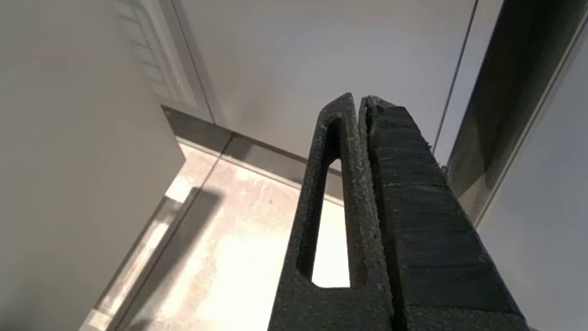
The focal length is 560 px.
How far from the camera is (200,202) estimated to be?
0.896 meters

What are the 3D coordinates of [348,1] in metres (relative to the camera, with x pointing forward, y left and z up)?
(0.480, -0.048, 0.144)

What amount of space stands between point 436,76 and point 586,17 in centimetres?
22.1

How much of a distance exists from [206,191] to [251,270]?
151 millimetres

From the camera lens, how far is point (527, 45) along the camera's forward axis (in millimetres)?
397

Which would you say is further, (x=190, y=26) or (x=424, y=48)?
(x=190, y=26)

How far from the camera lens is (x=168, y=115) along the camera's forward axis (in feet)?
3.224

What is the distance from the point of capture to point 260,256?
2.777ft

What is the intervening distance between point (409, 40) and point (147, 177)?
0.398m

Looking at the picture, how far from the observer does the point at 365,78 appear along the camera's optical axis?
1.857ft

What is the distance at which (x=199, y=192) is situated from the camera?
0.902m

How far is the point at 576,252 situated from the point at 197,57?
0.475 m

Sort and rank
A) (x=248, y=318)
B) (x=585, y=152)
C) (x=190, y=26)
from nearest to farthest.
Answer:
1. (x=585, y=152)
2. (x=190, y=26)
3. (x=248, y=318)

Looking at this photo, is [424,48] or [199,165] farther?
[199,165]

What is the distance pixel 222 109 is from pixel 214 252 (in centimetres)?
22.1

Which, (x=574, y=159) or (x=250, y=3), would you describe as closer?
(x=574, y=159)

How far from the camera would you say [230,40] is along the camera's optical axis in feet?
2.057

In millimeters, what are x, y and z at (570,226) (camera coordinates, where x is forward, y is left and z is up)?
(467, -236, -52)

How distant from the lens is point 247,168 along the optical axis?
91.5cm

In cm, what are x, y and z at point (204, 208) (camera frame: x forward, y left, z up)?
(89.0, 13.9, -6.6)

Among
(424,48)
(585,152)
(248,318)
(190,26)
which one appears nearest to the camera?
(585,152)

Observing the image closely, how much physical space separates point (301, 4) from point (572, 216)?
11.92 inches

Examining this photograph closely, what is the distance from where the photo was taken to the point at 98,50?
1.807 feet
